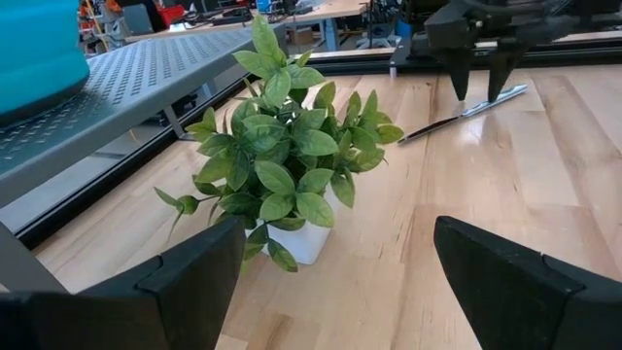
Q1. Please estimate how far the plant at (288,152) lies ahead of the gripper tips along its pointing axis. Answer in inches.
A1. Roughly 3.2 inches ahead of the tips.

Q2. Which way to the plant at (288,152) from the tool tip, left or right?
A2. It's left for the plant at (288,152).

